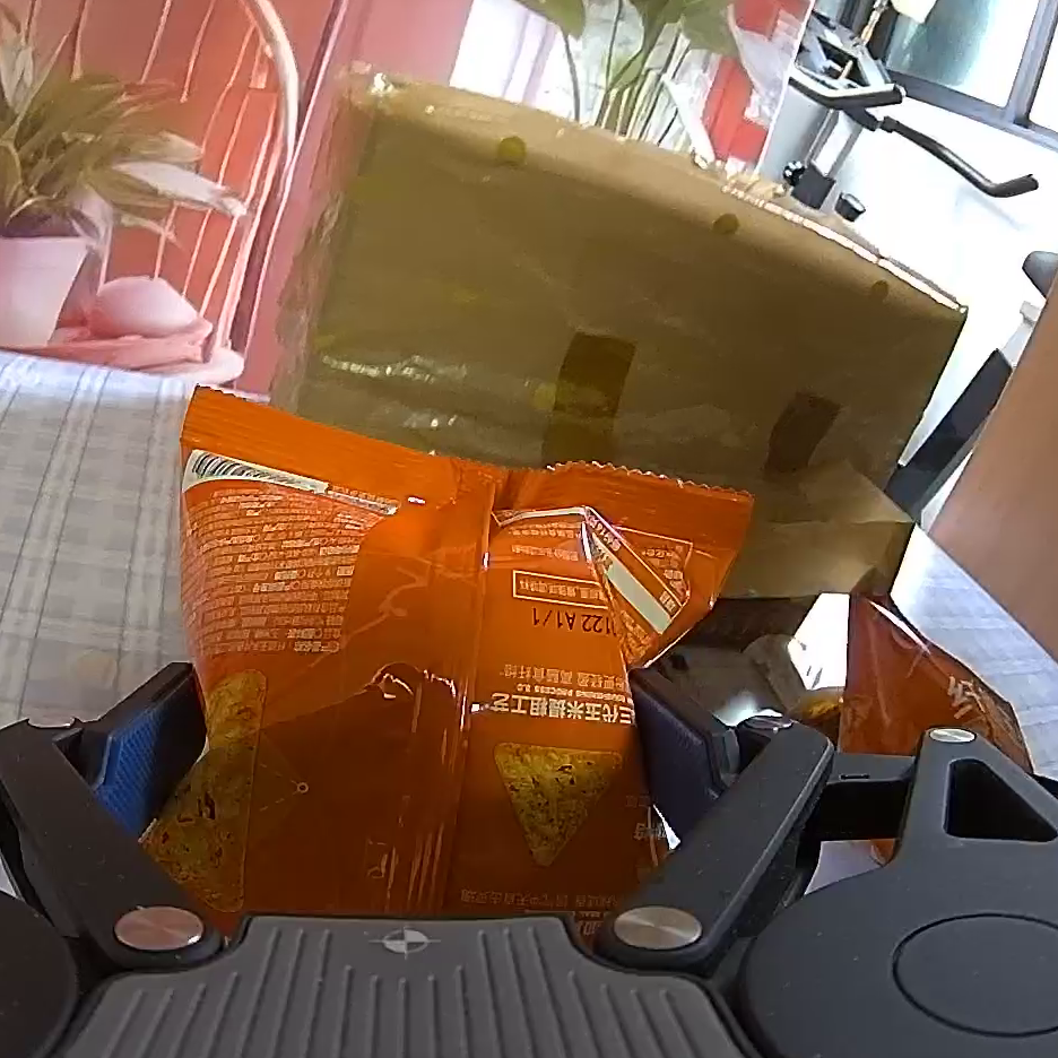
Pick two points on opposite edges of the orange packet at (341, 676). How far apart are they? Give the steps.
Actual span ≈ 4.3 cm
Opposite edges: (192, 655), (466, 694)
Apparent span = sqrt((466 - 192)^2 + (694 - 655)^2) = 277 px
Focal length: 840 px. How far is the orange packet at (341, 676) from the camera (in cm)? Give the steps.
Depth = focal length * actual span / apparent span = 840 * 4.3 / 277 = 13.0 cm
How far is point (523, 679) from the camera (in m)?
0.126
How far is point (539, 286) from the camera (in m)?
0.303
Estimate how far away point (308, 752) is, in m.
0.118
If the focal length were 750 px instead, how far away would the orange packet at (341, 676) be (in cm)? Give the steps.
Depth = focal length * actual span / apparent span = 750 * 4.3 / 277 = 11.6 cm
